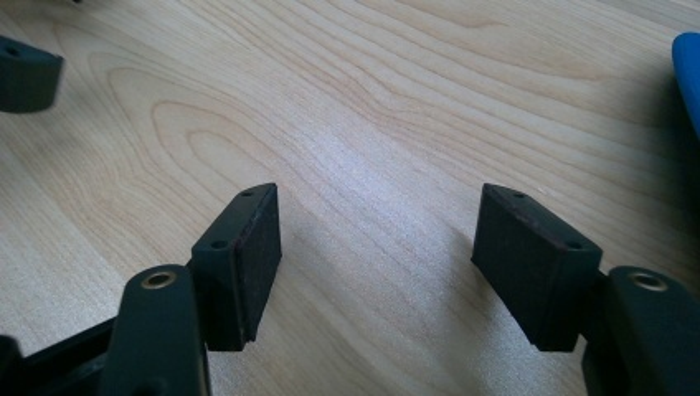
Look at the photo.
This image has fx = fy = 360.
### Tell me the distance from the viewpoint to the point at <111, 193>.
Approximately 11.8 cm.

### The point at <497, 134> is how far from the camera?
Approximately 13.0 cm.

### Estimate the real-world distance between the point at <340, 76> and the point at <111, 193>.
Approximately 9.3 cm.

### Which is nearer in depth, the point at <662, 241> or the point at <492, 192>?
The point at <492, 192>.

